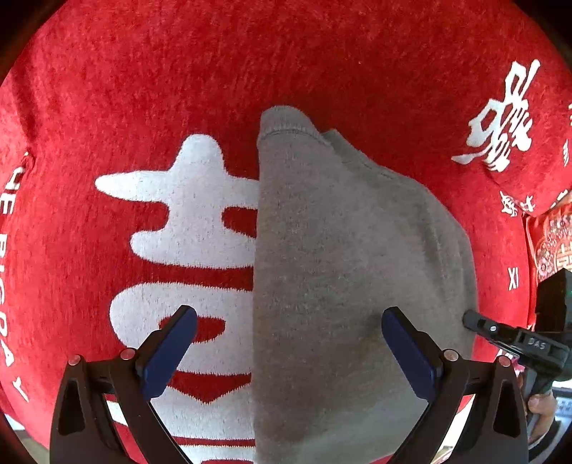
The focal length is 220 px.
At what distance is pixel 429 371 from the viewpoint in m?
0.06

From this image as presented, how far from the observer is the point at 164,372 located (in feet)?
0.21

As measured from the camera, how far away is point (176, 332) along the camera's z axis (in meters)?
0.08

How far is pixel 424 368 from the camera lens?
0.06m

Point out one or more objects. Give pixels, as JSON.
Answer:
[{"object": "red blanket", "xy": [250, 64]}, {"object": "grey garment", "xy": [340, 268]}, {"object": "white lettering", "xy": [186, 221]}]

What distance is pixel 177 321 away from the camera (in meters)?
0.09

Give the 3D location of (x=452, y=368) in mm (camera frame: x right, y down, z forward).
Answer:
(60, 47, 51)

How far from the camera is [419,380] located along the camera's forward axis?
0.06 metres

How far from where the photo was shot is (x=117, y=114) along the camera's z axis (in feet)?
0.46

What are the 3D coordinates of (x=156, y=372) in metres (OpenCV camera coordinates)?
(-0.048, 0.050, 0.060)

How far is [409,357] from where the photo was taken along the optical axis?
0.07 m
